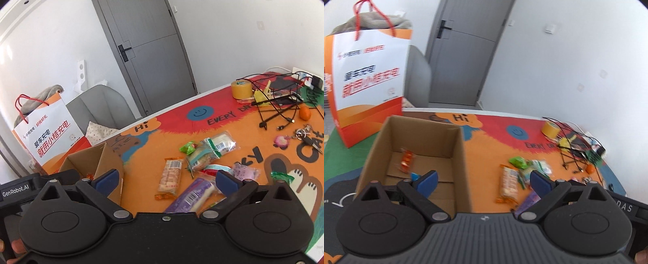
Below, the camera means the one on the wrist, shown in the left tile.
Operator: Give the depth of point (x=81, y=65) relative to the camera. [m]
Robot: 1.530 m
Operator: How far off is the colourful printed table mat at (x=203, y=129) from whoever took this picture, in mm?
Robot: 426 mm
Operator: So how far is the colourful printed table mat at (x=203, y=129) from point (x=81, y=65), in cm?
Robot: 175.5 cm
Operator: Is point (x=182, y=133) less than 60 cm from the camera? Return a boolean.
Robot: true
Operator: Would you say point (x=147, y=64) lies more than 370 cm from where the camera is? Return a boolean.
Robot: false
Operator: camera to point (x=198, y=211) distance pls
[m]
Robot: 0.241 m
